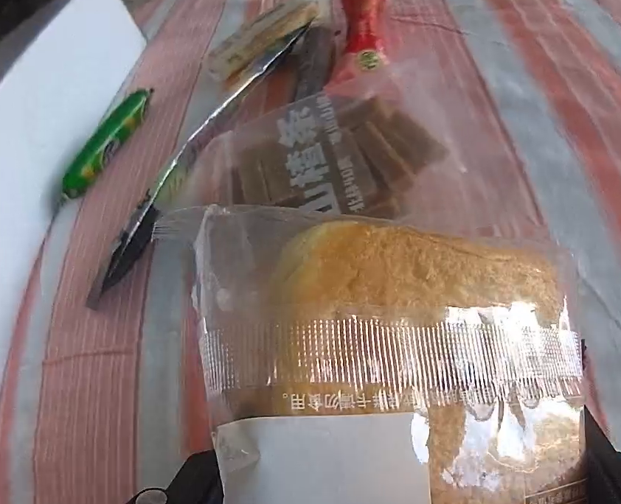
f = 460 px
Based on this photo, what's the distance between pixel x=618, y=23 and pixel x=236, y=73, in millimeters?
252
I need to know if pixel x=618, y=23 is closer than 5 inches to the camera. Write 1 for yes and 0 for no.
0
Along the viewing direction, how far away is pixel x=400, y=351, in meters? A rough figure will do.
0.08
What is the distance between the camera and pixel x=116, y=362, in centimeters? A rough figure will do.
20
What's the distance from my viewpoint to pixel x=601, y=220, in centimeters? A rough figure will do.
15
